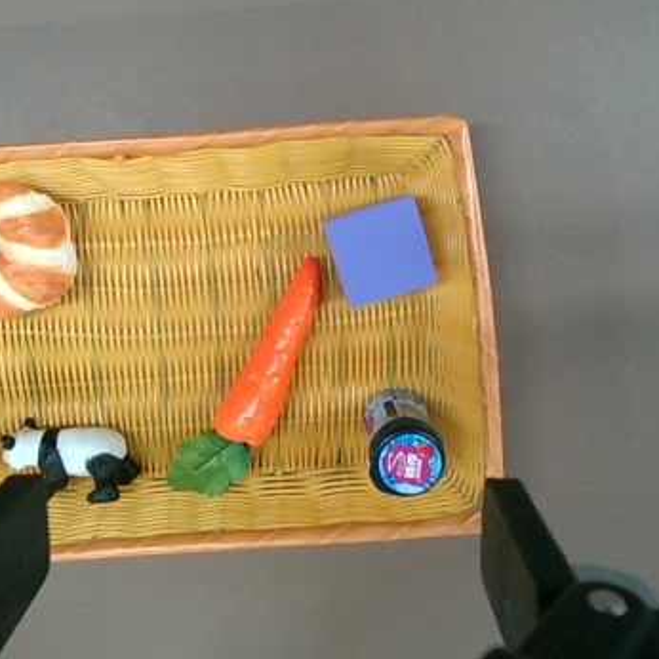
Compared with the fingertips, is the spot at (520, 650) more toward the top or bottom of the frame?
Bottom
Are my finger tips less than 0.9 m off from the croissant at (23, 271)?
Yes
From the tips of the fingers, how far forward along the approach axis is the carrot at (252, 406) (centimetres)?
34.7 cm
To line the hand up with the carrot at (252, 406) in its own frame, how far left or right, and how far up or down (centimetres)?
Left: 3.1 cm, down: 8.3 cm
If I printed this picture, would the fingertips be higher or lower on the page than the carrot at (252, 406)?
Lower
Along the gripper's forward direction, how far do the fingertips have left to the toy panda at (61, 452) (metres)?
0.355 m
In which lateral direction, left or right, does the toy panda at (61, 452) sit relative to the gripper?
Left
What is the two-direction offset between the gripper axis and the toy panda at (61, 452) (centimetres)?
Left: 16.9 cm, down: 12.0 cm
